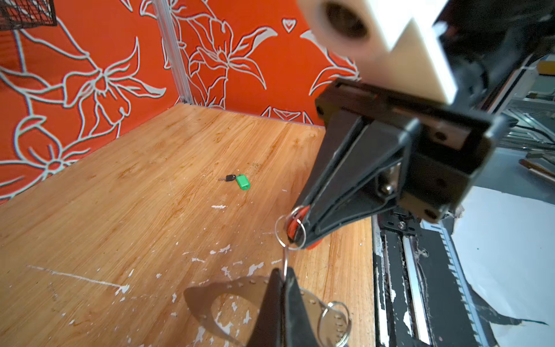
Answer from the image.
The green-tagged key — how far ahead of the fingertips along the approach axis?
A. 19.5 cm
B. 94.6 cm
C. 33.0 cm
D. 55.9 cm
C.

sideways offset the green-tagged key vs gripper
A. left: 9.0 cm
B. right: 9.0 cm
A.

